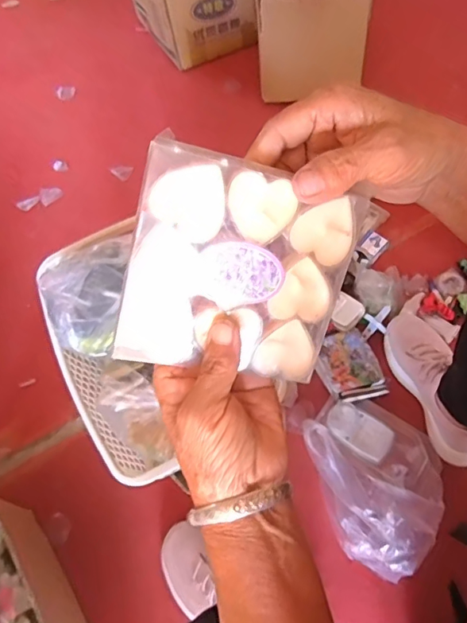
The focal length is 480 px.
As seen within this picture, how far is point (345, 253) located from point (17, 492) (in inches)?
28.71

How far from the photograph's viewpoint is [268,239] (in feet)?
0.831

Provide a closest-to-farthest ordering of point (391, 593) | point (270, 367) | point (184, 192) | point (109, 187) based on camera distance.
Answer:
point (184, 192) → point (270, 367) → point (391, 593) → point (109, 187)

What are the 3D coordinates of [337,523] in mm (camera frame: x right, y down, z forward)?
(153, 300, 694)

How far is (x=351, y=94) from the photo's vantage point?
0.245 meters

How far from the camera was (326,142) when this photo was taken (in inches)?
10.38

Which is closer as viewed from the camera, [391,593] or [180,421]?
[180,421]

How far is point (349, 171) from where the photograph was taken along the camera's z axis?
0.233 m

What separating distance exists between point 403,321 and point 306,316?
584 millimetres

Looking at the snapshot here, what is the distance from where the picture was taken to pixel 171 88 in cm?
114.5

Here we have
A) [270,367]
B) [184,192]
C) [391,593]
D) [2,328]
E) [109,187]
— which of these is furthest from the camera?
[109,187]

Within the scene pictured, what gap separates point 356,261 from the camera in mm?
878

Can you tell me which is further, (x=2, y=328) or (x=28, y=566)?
(x=2, y=328)

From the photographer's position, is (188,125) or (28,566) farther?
(188,125)

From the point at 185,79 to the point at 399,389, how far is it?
0.852 meters

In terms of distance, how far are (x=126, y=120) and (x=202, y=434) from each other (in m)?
1.040

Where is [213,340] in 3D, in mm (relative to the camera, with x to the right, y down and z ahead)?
(-9, 15, 269)

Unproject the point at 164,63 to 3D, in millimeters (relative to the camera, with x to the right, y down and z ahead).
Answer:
(-166, -626, 1215)

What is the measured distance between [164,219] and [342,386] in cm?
56.8

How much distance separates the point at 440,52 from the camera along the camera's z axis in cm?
117.8

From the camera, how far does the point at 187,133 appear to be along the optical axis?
44.13 inches

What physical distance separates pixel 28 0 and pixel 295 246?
1.573m

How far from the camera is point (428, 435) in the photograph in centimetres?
73.2
